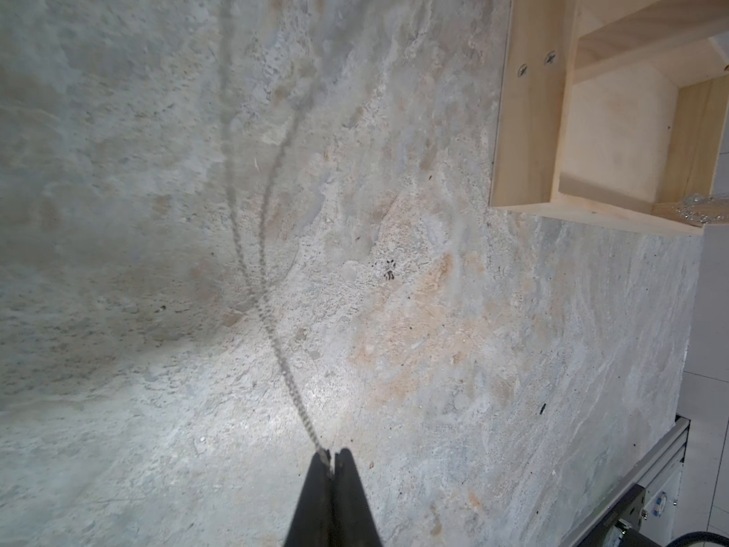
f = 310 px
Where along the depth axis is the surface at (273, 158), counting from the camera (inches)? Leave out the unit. 5.2
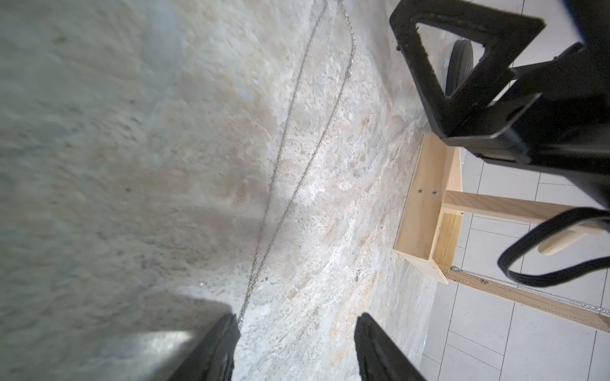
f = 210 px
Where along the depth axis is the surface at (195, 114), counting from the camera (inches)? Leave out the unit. 2.9
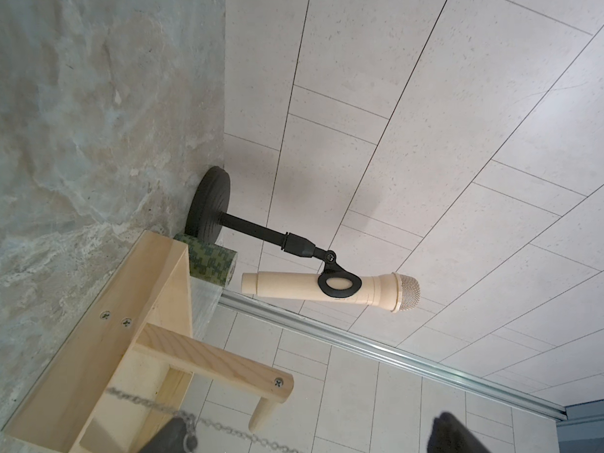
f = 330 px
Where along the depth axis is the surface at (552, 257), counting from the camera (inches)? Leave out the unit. 19.0
